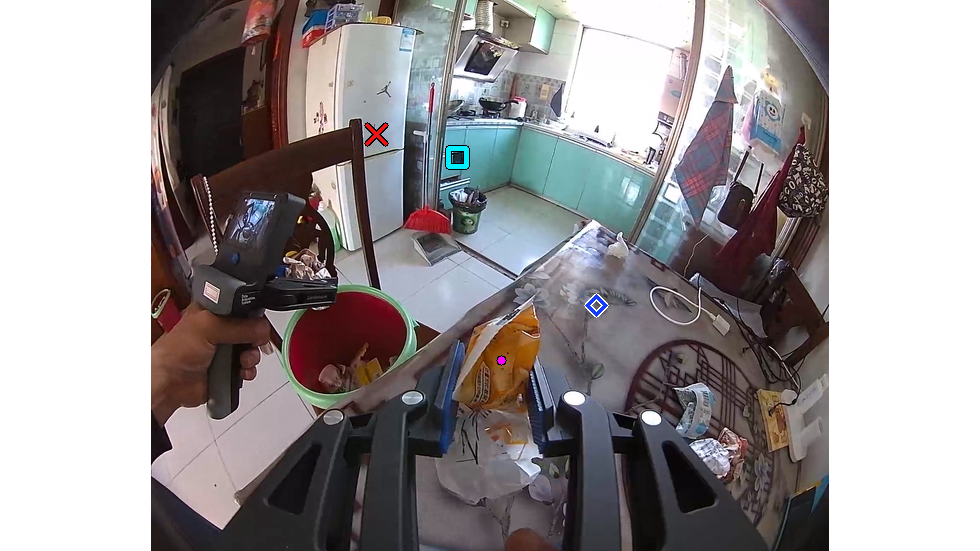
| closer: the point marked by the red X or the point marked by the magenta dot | the point marked by the magenta dot |
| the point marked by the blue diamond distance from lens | 41 centimeters |
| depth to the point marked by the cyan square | 195 centimeters |
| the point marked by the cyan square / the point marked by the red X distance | 84 centimeters |
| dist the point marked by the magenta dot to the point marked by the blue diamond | 36 centimeters |
